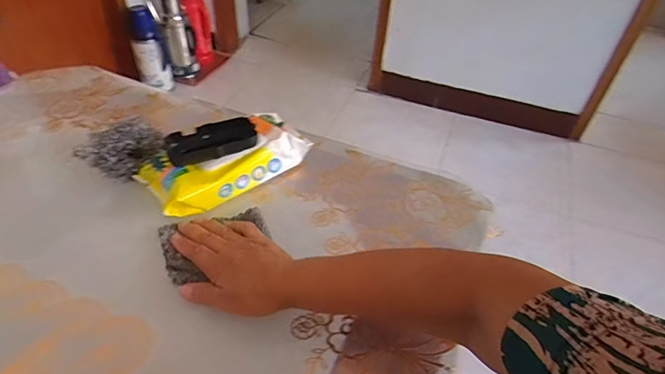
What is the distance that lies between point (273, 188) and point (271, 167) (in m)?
0.03

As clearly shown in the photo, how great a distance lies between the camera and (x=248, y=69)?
2218 mm

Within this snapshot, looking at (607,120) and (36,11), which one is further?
(607,120)

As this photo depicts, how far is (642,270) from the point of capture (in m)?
1.53

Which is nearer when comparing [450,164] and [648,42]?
[450,164]

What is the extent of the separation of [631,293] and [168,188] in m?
1.68

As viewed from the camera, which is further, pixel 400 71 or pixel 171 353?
pixel 400 71

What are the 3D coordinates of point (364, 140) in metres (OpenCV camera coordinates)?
(0.152, -0.222, 2.106)

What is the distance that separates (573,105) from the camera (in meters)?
1.82

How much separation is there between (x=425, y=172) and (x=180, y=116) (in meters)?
0.40

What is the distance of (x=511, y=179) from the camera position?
1.84m

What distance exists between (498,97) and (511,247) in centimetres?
72.0

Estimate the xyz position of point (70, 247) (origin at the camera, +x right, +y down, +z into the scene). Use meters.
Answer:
(-0.297, 0.069, 0.496)

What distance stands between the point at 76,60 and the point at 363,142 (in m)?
1.27

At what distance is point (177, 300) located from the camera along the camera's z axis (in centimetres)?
45.1

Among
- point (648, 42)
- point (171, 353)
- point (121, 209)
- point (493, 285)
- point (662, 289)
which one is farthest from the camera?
point (648, 42)

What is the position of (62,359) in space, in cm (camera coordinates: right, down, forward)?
(-25.1, 16.0, 40.6)

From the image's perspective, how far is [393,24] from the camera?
197.1 cm

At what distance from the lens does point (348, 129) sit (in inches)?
83.82

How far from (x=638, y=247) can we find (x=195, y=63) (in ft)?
6.40

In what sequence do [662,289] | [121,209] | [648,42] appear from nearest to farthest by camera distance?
1. [121,209]
2. [662,289]
3. [648,42]

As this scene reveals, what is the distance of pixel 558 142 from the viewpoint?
1.91 metres

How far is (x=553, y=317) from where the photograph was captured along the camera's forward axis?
0.30m
